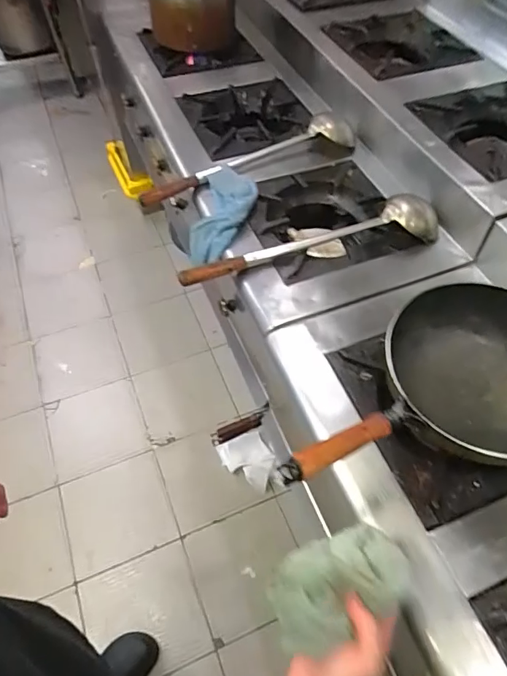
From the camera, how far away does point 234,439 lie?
1.42 metres

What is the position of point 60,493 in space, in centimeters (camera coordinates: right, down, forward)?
(-58.9, 47.9, 141.1)

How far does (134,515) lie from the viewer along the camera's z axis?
137.3 cm

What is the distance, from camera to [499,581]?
0.54 meters

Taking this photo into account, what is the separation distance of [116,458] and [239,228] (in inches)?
36.77

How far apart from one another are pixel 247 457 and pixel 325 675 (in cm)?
102.7

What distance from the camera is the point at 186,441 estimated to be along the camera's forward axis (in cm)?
149.6

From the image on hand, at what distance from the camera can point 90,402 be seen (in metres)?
1.60

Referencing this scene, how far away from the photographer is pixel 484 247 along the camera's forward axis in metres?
0.82

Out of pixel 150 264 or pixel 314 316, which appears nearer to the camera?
pixel 314 316

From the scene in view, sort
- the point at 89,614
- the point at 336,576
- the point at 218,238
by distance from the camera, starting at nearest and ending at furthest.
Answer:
the point at 336,576, the point at 218,238, the point at 89,614

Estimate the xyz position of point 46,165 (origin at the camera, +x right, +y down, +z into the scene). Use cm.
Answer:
(-105.3, -87.7, 245.1)

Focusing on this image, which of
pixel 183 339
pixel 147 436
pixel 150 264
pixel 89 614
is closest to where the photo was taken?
pixel 89 614

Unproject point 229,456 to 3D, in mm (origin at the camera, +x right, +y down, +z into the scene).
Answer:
(-74, 370, 1419)

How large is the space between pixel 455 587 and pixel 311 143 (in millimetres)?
921

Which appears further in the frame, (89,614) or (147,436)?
(147,436)

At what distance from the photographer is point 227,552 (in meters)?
1.29

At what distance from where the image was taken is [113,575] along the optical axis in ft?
4.14

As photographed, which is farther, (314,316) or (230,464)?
(230,464)

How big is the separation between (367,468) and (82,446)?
3.782 feet

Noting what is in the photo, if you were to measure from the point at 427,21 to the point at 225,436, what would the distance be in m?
1.30

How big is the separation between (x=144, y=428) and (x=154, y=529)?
1.097 feet

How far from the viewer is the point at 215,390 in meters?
1.57
